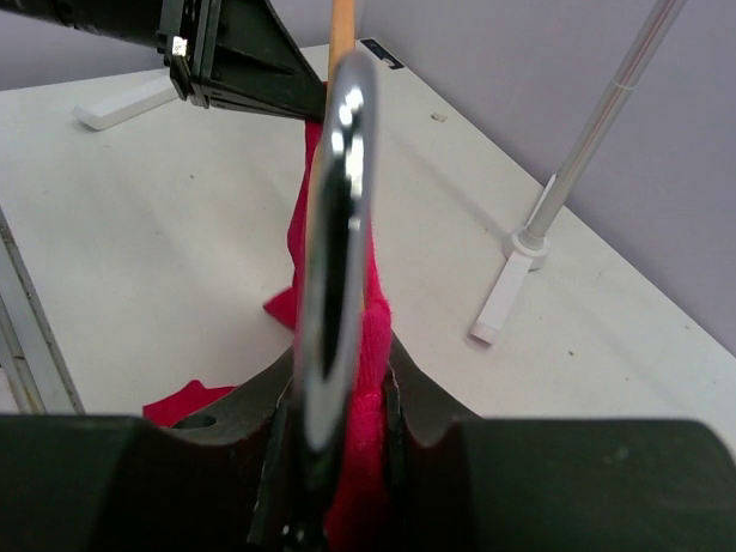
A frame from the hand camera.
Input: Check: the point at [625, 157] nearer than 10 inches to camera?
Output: no
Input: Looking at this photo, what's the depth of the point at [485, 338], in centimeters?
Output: around 52.6 centimeters
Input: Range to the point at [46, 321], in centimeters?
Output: around 45.7 centimeters
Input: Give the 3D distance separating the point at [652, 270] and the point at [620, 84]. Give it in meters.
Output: around 0.336 meters
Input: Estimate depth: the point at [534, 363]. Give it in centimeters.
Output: around 54.6 centimeters
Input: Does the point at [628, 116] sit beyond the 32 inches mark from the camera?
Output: no
